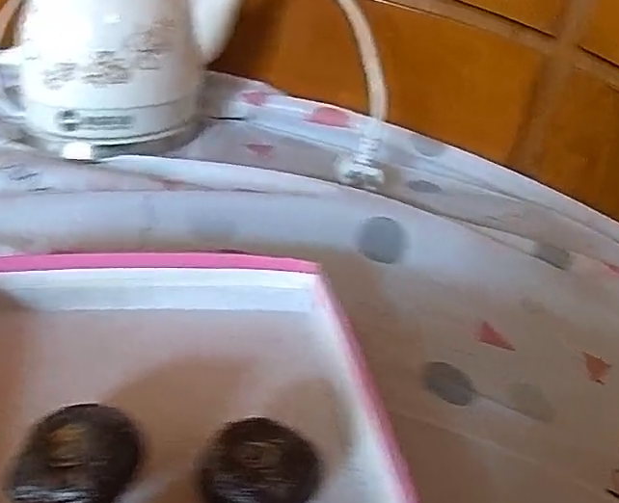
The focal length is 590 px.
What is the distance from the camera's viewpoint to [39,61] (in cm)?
40.0

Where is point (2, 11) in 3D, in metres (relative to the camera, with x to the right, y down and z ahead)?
(-0.285, -0.262, 0.506)

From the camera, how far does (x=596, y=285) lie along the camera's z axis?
0.404 m

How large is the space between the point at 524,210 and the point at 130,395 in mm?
379

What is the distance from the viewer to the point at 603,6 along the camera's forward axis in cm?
44.0

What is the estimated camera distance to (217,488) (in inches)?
7.25

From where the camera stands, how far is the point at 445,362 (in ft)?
0.999

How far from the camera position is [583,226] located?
492 mm

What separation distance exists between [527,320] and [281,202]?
0.174 meters

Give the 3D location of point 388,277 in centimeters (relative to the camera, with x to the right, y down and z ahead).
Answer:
(4.8, 1.4, 36.0)

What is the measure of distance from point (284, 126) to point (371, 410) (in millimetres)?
354

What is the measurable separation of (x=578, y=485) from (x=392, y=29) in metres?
0.397

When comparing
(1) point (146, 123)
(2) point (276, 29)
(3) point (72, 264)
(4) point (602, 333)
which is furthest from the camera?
(2) point (276, 29)

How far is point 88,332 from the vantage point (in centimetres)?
26.0

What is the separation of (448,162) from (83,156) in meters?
0.304

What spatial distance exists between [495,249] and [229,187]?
0.182 metres

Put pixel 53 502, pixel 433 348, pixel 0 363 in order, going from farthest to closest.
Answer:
pixel 433 348
pixel 0 363
pixel 53 502

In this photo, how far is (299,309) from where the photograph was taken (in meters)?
0.299

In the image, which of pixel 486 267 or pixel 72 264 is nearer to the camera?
pixel 72 264

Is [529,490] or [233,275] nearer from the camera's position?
[529,490]

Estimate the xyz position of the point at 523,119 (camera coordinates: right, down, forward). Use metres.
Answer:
(0.194, -0.128, 0.511)

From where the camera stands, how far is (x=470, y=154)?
51.7 centimetres
